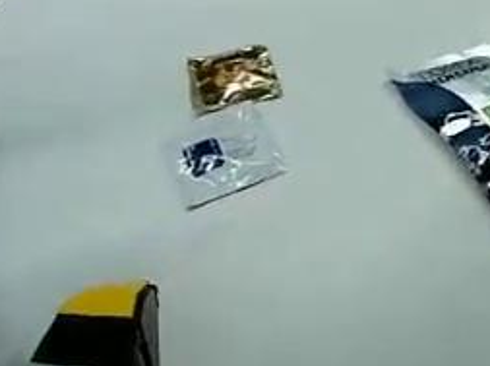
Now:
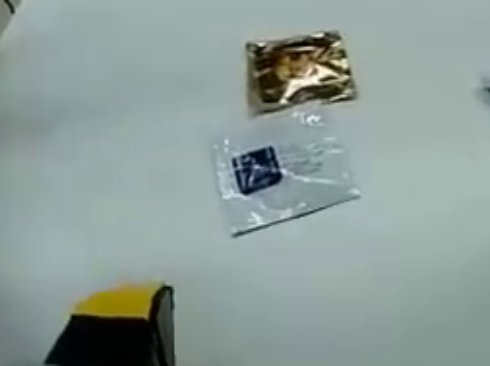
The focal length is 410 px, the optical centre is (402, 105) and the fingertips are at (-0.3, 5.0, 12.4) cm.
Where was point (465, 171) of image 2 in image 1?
[376, 147]
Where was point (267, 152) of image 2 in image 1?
[210, 143]
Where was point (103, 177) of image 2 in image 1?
[72, 177]
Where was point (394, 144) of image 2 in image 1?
[315, 130]
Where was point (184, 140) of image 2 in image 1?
[139, 145]
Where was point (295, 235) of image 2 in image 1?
[238, 205]
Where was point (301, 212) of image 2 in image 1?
[241, 186]
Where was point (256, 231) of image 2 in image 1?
[206, 204]
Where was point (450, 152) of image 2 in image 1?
[362, 133]
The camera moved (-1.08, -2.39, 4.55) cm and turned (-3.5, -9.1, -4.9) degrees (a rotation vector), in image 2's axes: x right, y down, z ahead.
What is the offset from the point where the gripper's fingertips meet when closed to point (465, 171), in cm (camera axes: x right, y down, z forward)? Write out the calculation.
Same point in image 1: (376, 147)
Lens distortion: small
Corrected for the turn = (376, 147) rotated by (3.5, 9.1, 4.9) degrees = (439, 122)
Parallax in y = 122 - 171 = -49 px
Pixels from centre = 122 - 105 = 17 px
Depth = (focal length × move down - pixels from centre × move ahead) / parallax = (410 × (-2.39) - 17 × 4.55) / (-49) = (-979.9 - 77.35) / (-49) = -1057.25 / (-49) = 21.6 cm
Right of the camera = (x - centre x) × depth / focal length = (465 - 402) × 21.6 / 410 = 3.3 cm
Down from the camera = (y - centre y) × depth / focal length = (171 - 105) × 21.6 / 410 = 3.5 cm
From the fingertips = (right, down, depth) - fingertips = (3.3, 3.5, 21.6) - (-0.3, 5.0, 12.4) = (3.6, -1.5, 9.2) cm
Between the fingers? no
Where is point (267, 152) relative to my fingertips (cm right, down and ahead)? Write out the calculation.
Same point in image 1: (210, 143)
Lens distortion: significant, but it mostly cancels in the depth
Corrected for the turn = (210, 143) rotated by (3.5, 9.1, 4.9) degrees = (284, 104)
Parallax in y = 104 - 152 = -48 px
Pixels from centre = 104 - 105 = -1 px
Depth = (focal length × move down - pixels from centre × move ahead) / parallax = (410 × (-2.39) - (-1) × 4.55) / (-48) = (-979.9 - (-4.55)) / (-48) = -975.35 / (-48) = 20.3 cm
Right of the camera ≈ -7.0 cm
Down from the camera ≈ 2.5 cm
From the fingertips = (right, down, depth) - fingertips = (-7.0, 2.5, 20.3) - (-0.3, 5.0, 12.4) = (-6.7, -2.5, 7.9) cm
Between the fingers? no
